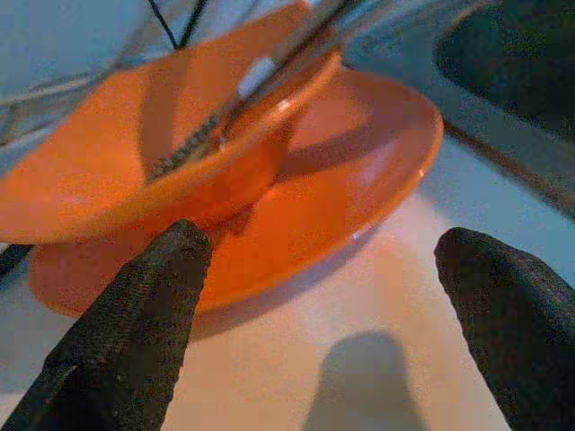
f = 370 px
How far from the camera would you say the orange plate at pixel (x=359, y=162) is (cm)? 17.8 centimetres.
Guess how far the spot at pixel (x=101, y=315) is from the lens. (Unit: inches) 2.5 inches.
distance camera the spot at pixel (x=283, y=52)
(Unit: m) 0.157 metres.
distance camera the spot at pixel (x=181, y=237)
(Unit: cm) 8.8 centimetres.
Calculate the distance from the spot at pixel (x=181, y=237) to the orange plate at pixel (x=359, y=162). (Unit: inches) 4.4 inches.
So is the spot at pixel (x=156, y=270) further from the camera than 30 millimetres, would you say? Yes.
